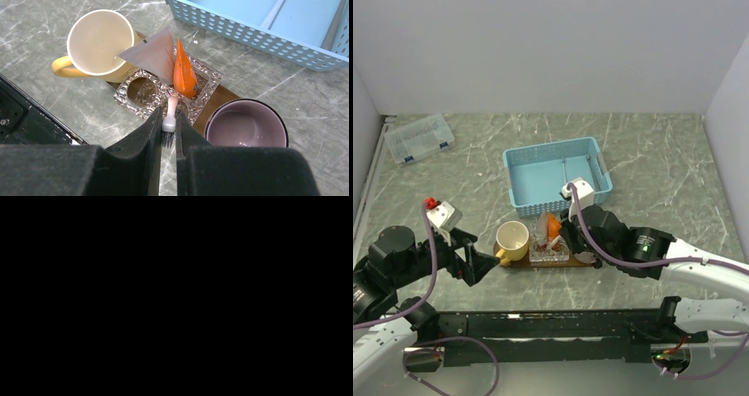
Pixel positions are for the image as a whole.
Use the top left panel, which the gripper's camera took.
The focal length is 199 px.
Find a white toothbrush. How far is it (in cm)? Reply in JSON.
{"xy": [168, 122], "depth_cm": 12.8}
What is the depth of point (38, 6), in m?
0.39
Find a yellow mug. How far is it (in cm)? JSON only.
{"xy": [100, 43], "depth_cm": 27.7}
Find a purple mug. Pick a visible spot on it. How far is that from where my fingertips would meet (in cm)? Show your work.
Where the fingertips would meet: at (169, 113), depth ≈ 14.9 cm
Purple mug: at (247, 125), depth ≈ 28.8 cm
Forward = object depth − fingertip depth = 28.8 − 14.9 = 13.9 cm
Right of the fingertips ≈ 10.8 cm
Down from the fingertips ≈ 3.6 cm
Total distance = √(forward² + right² + down²) = √(13.9² + 10.8² + 3.6²) = 18.0 cm
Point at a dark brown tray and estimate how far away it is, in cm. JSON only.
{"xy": [218, 100], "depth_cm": 30.7}
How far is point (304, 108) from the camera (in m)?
0.32
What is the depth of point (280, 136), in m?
0.22
